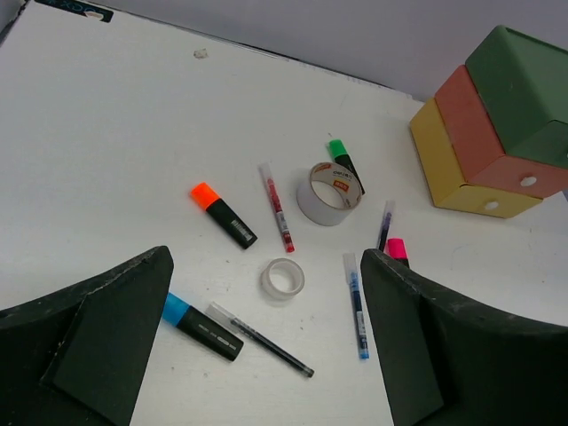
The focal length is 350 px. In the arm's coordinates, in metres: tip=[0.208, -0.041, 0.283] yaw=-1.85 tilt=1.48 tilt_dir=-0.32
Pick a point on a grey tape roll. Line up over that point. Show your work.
Grey tape roll: at (330, 173)
Where the gripper would land: (182, 366)
Gap right in the picture ~ 0.175 m
Gap up in the picture ~ 0.281 m
Picture right, in the arm's axes = (cos(yaw), sin(yaw)) = (cos(-1.85), sin(-1.85)) = (-0.276, -0.961)
Picture up, in the arm's axes = (-sin(yaw), cos(yaw)) = (0.961, -0.276)
Move = gap right * picture right + gap up * picture up = 0.175 * (-0.276, -0.961) + 0.281 * (0.961, -0.276) = (0.222, -0.246) m
New position = tip + move = (0.208, -0.041) + (0.222, -0.246) = (0.430, -0.287) m
Length of the move = sqrt(0.222**2 + (-0.246)**2) = 0.331 m
Lined up already (within 0.02 m)? 0.331 >= 0.02, so no
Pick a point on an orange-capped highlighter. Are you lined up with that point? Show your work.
Orange-capped highlighter: at (206, 197)
Where the gripper would land: (182, 366)
Gap right in the picture ~ -0.003 m
Gap up in the picture ~ 0.201 m
Picture right, in the arm's axes = (cos(yaw), sin(yaw)) = (cos(-1.85), sin(-1.85)) = (-0.276, -0.961)
Picture up, in the arm's axes = (-sin(yaw), cos(yaw)) = (0.961, -0.276)
Move = gap right * picture right + gap up * picture up = -0.003 * (-0.276, -0.961) + 0.201 * (0.961, -0.276) = (0.194, -0.053) m
New position = tip + move = (0.208, -0.041) + (0.194, -0.053) = (0.402, -0.094) m
Length of the move = sqrt(0.194**2 + (-0.053)**2) = 0.201 m
Lined up (within 0.02 m)? 0.201 >= 0.02, so no
